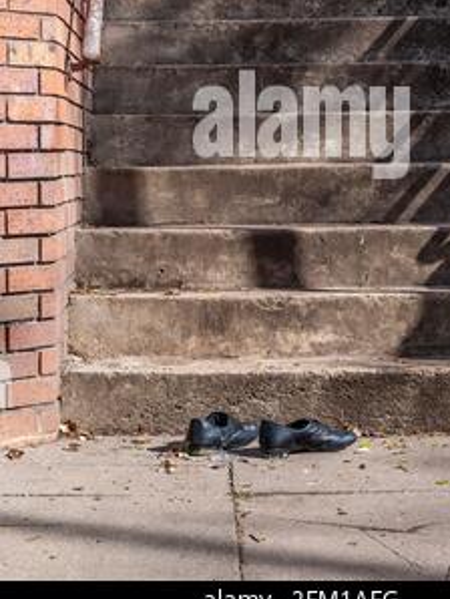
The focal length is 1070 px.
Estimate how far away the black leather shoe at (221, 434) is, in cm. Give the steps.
Edge pixels: (186, 432), (258, 429)
Real size parallel to the image plane ≈ 22.0 cm
Size in pixels = √((258 - 186)² + (432 - 429)²) = 72 px
Depth = focal length × real size / size in pixels = 1070 × 22.0 / 72 = 326.9 cm
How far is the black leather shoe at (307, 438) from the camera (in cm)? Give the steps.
Edge pixels: (258, 437), (355, 434)
Real size parallel to the image plane ≈ 30.0 cm
Size in pixels = √((355 - 258)² + (437 - 434)²) = 97 px
Depth = focal length × real size / size in pixels = 1070 × 30.0 / 97 = 330.9 cm
